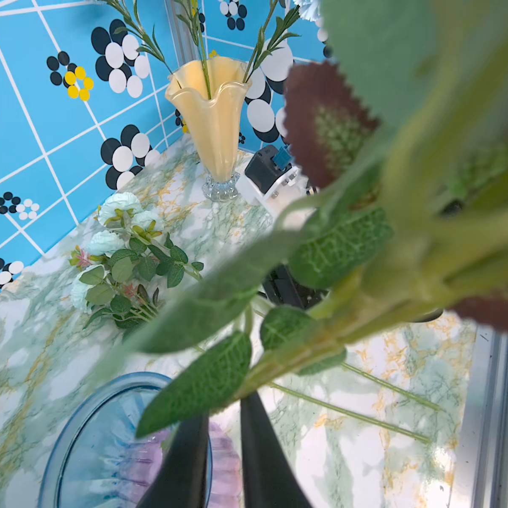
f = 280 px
### Should the TCP slide left or right to align with the thin green stem seen at [421, 438]?
right

### Is the thin green stem seen at [421, 438] higher or lower than the gripper's aim point in the wrist camera, and by what distance (centimeters)? Digits only. Count up as positive.
-25.3

### Advance the TCP 30 cm along its approach direction: would it remain short of the thin green stem seen at [421, 438]? Yes or no?
No.

